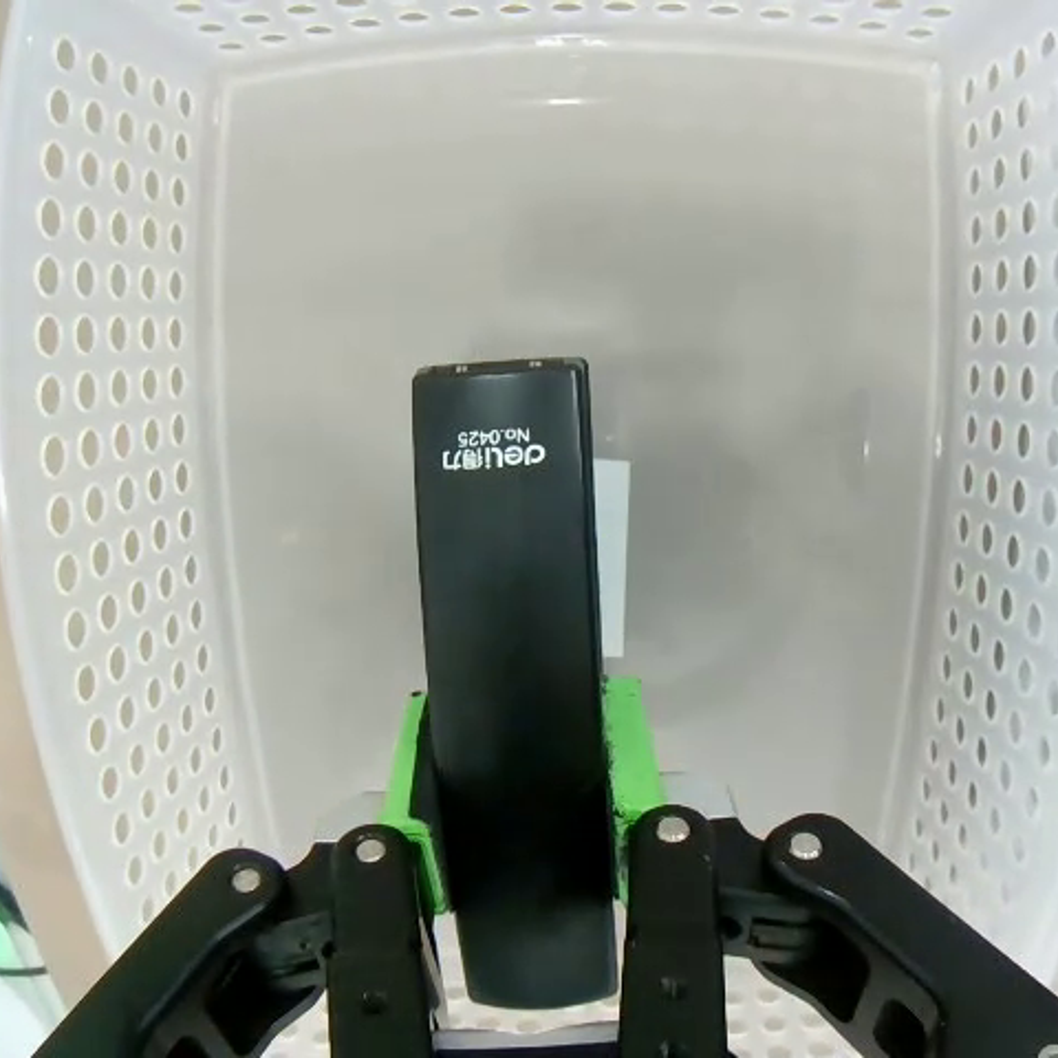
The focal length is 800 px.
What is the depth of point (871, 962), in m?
0.087
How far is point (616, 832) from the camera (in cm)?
11.9
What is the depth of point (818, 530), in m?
0.192
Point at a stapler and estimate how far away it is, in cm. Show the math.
Location: (510, 660)
Opposite edges: (426, 689), (600, 680)
Size in the image = √((600 - 426)² + (689 - 680)²) = 174 px
Actual size ≈ 2.8 cm
Depth = focal length × actual size / size in the image = 800 × 2.8 / 174 = 12.9 cm
